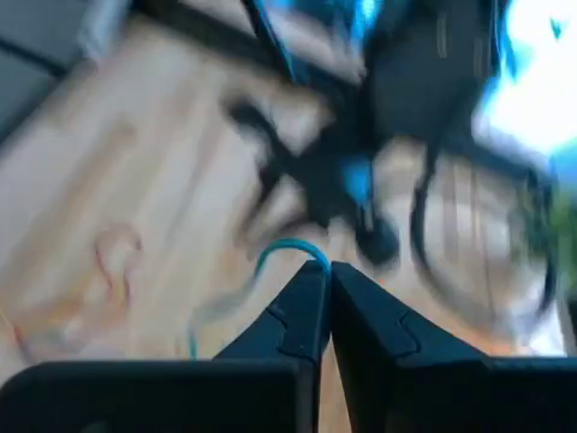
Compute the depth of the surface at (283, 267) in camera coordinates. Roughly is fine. 429 mm
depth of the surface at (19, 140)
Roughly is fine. 403 mm
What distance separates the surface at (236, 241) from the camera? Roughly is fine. 427 mm
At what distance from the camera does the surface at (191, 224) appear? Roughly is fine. 419 mm
